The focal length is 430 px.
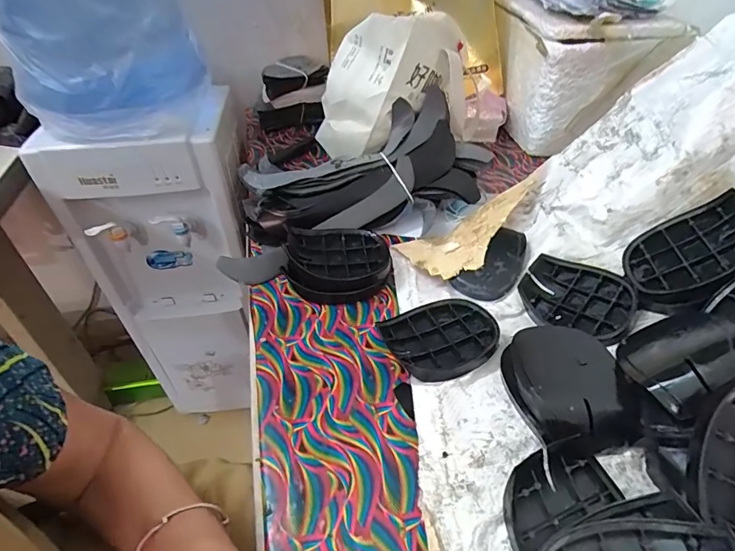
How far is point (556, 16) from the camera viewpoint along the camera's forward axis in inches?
27.93

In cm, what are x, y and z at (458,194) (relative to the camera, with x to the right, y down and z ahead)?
(13.5, -11.9, 63.4)

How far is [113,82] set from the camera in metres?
0.598

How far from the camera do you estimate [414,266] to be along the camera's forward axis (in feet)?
1.808

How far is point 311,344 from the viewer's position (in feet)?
1.563

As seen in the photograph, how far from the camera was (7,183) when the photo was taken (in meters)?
0.791

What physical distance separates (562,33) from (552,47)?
0.075 feet

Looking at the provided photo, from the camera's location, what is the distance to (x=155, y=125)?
2.113ft

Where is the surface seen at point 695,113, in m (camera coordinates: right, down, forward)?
(0.366, -0.181, 0.480)

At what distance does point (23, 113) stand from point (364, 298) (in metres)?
0.695

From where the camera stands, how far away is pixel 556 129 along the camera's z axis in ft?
2.514

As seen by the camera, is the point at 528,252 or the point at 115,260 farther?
the point at 115,260

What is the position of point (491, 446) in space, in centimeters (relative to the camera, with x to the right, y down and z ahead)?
(11.1, 15.2, 38.4)

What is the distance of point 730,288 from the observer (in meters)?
0.409

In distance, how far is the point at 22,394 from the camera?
0.880 feet

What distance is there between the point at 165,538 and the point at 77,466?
94 millimetres

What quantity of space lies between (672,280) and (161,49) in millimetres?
742

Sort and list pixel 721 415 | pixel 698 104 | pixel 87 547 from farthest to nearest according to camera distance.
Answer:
pixel 698 104 > pixel 87 547 > pixel 721 415

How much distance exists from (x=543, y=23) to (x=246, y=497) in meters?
0.840

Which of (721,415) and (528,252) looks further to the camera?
(528,252)

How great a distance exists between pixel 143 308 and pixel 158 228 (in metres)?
0.241

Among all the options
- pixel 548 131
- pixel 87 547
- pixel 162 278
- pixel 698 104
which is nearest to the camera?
pixel 87 547
